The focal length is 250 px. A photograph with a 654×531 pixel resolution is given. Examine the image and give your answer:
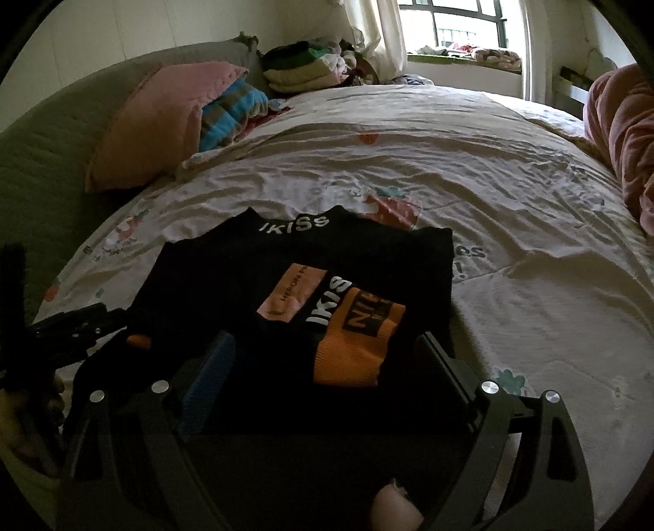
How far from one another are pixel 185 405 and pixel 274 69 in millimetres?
1915

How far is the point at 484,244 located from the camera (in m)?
0.245

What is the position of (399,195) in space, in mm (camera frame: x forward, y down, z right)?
(333, -103, 104)

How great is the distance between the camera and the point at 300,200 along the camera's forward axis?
37.9 centimetres

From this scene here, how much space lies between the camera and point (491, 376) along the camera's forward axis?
13.9cm

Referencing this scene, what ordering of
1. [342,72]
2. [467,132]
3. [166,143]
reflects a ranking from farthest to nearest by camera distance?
[342,72], [166,143], [467,132]

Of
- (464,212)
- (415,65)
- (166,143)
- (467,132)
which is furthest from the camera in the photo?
(415,65)

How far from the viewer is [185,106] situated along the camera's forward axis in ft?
1.744

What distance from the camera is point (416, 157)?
399mm

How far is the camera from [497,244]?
0.785 feet

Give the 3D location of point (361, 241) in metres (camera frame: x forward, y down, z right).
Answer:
(0.273, -0.030, 0.040)

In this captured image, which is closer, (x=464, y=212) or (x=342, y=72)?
(x=464, y=212)

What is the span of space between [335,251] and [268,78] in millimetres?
1733

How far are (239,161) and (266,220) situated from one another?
0.306m

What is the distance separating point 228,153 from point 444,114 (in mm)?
666

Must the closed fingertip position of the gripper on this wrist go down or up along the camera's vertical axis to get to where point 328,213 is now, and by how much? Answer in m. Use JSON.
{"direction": "up", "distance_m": 0.109}

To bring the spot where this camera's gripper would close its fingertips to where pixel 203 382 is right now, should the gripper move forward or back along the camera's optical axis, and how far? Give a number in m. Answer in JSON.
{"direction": "back", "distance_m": 0.049}

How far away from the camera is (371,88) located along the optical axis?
1.122m

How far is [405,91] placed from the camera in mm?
986

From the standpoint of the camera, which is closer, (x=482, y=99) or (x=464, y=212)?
(x=464, y=212)

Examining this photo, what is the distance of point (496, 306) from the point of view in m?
0.192

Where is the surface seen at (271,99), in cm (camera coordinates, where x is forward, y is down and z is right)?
(140.3, -115.9, -37.0)

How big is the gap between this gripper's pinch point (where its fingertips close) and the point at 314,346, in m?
0.061

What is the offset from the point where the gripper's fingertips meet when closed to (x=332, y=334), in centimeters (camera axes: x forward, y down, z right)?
(6.5, 1.5, 0.5)

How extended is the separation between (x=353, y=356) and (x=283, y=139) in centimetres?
54.9

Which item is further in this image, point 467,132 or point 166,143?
point 166,143

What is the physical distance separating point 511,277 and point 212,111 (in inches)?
32.94
